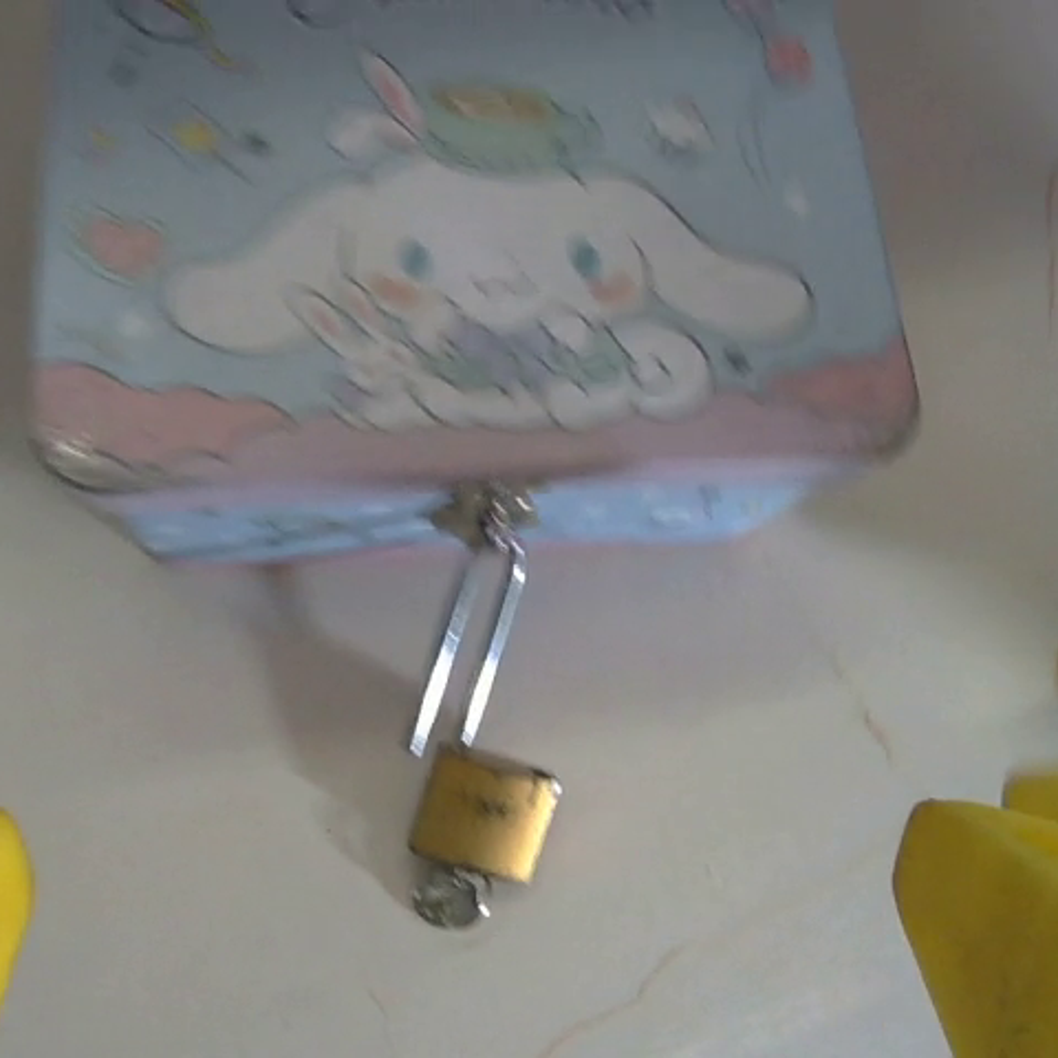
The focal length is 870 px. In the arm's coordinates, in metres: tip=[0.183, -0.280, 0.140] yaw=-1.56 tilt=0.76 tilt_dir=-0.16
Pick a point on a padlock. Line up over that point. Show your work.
Padlock: pixel (483, 812)
Where the gripper would land: (379, 819)
Offset right in the picture: about 0.023 m
Offset up in the picture: about 0.002 m
Picture right, in the arm's axes = (cos(yaw), sin(yaw)) = (cos(-1.56), sin(-1.56)) = (0.011, -1.000)
Picture up, in the arm's axes = (-sin(yaw), cos(yaw)) = (1.000, 0.011)
Move = offset right * picture right + offset up * picture up = 0.023 * (0.011, -1.000) + 0.002 * (1.000, 0.011) = (0.002, -0.023) m
Goal = tip + move = (0.183, -0.280) + (0.002, -0.023) = (0.185, -0.303) m
Length of the move = sqrt(0.002^2 + (-0.023)^2) = 0.023 m
Lined up before the move (within 0.02 m)? 0.023 >= 0.02, so no
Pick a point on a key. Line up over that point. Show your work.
Key: pixel (450, 898)
Where the gripper would land: (379, 819)
Offset right in the picture: about 0.018 m
Offset up in the picture: about -0.018 m
Picture right, in the arm's axes = (cos(yaw), sin(yaw)) = (cos(-1.56), sin(-1.56)) = (0.011, -1.000)
Picture up, in the arm's axes = (-sin(yaw), cos(yaw)) = (1.000, 0.011)
Move = offset right * picture right + offset up * picture up = 0.018 * (0.011, -1.000) + (-0.018) * (1.000, 0.011) = (-0.018, -0.018) m
Goal = tip + move = (0.183, -0.280) + (-0.018, -0.018) = (0.165, -0.298) m
Length of the move = sqrt((-0.018)^2 + (-0.018)^2) = 0.025 m
Lined up before the move (within 0.02 m)? 0.025 >= 0.02, so no
